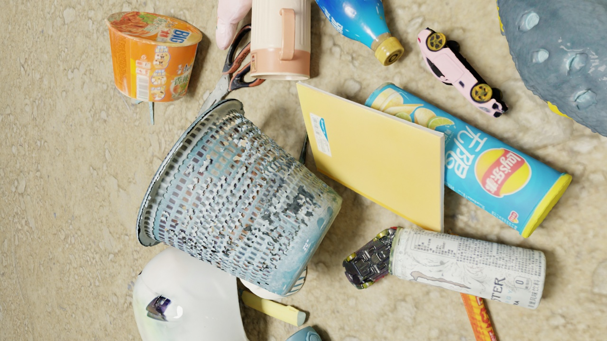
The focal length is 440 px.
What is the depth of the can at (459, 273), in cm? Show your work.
Edges: (392, 251), (544, 282)
Real size across the line of sight: about 16.3 cm
Size in the image = sqrt((544 - 392)^2 + (282 - 251)^2) = 155 px
Distance = focal length * real size / size in the image = 440 * 16.3 / 155 = 46.3 cm
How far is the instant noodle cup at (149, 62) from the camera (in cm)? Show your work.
Edges: (109, 39), (201, 39)
Real size across the line of sight: about 15.7 cm
Size in the image = 201 - 109 = 92 px
Distance = focal length * real size / size in the image = 440 * 15.7 / 92 = 75.1 cm
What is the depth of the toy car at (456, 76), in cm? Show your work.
Edges: (421, 30), (498, 117)
Real size across the line of sight: about 12.1 cm
Size in the image = sqrt((498 - 421)^2 + (117 - 30)^2) = 116 px
Distance = focal length * real size / size in the image = 440 * 12.1 / 116 = 45.9 cm
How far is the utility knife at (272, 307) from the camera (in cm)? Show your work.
Edges: (239, 293), (305, 320)
Real size across the line of sight: about 11.7 cm
Size in the image = sqrt((305 - 239)^2 + (320 - 293)^2) = 71 px
Distance = focal length * real size / size in the image = 440 * 11.7 / 71 = 72.5 cm
